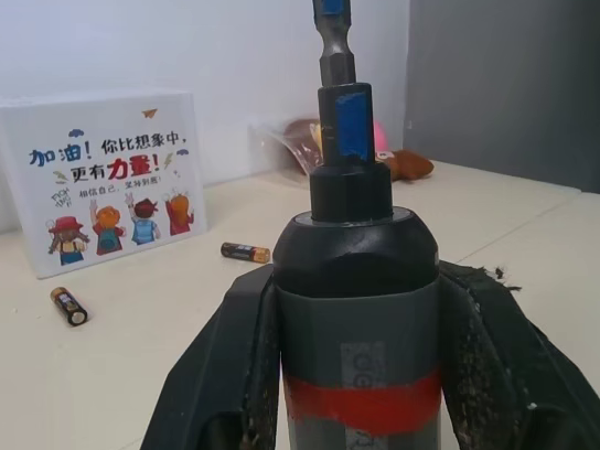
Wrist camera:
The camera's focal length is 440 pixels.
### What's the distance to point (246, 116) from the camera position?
~67.6 cm

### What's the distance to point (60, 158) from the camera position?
~38.5 cm

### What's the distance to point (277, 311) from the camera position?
~8.5 cm

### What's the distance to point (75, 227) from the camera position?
~40.9 cm

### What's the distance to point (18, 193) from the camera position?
~37.3 cm

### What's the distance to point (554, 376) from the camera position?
~5.9 cm

